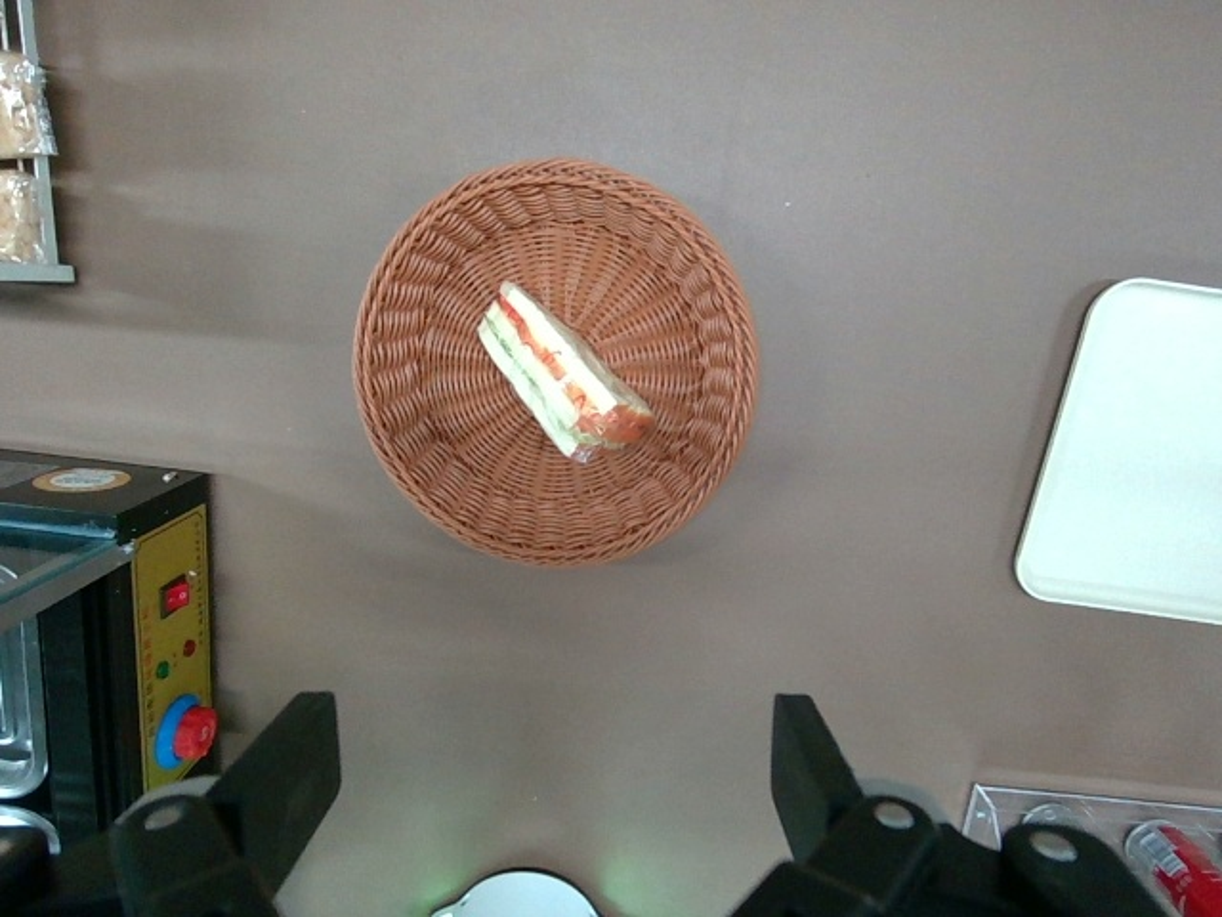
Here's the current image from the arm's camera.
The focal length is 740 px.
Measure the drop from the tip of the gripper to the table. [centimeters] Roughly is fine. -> roughly 44 cm
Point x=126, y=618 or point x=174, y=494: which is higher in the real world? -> point x=126, y=618
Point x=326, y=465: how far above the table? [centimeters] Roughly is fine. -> roughly 0 cm
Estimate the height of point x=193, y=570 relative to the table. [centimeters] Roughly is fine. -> roughly 4 cm
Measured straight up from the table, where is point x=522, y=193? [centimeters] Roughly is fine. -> roughly 4 cm
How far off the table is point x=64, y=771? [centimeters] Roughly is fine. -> roughly 14 cm
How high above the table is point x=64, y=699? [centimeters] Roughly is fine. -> roughly 14 cm
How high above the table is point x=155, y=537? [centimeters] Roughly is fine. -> roughly 8 cm
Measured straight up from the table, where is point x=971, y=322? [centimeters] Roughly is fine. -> roughly 0 cm
